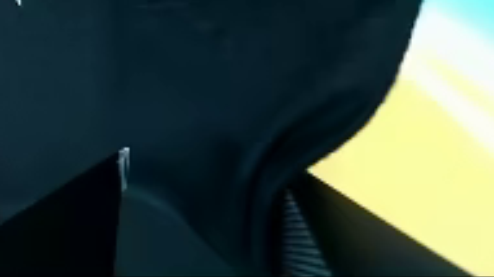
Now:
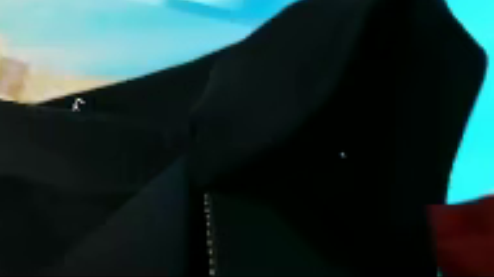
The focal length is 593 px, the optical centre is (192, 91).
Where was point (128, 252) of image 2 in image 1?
on the gripper
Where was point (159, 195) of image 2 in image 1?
on the gripper
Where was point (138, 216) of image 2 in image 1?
on the gripper
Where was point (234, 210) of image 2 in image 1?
on the gripper
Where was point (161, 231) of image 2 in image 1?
on the gripper
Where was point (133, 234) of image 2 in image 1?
on the gripper
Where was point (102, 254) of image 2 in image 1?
on the gripper
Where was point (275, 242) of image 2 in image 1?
on the gripper
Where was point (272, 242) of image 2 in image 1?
on the gripper
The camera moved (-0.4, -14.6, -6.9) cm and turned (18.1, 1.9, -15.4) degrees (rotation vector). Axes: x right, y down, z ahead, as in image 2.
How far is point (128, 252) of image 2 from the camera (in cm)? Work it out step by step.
Same point in image 1: it moves with the camera, so can't triangulate
Depth by eye ≈ 12.8 cm
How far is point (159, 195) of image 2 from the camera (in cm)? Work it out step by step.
Same point in image 1: it moves with the camera, so can't triangulate
Depth by eye ≈ 15.9 cm
